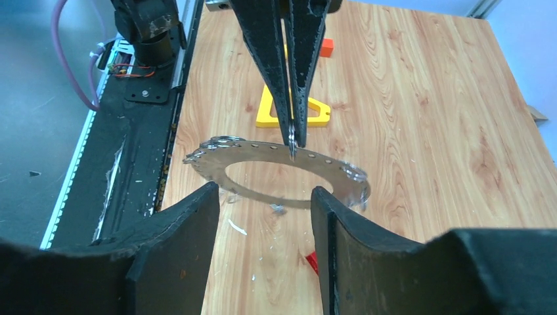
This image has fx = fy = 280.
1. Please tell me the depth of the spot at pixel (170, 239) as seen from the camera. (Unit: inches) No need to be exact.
3 inches.
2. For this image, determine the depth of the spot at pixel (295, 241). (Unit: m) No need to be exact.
0.41 meters.
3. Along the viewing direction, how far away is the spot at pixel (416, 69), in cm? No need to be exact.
60 centimeters.
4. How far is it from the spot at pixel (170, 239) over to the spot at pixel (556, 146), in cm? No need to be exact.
75 centimeters.
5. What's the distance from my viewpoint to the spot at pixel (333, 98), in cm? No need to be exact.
54 centimeters.
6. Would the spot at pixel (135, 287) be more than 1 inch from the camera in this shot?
Yes.
